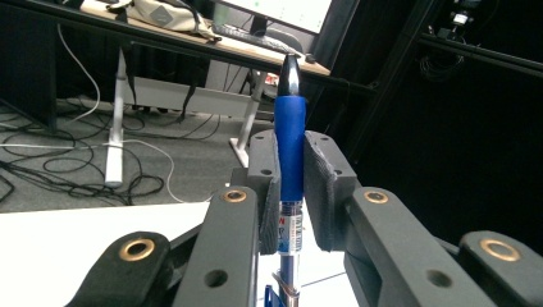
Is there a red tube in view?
No.

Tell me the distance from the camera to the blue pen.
11.0 centimetres.

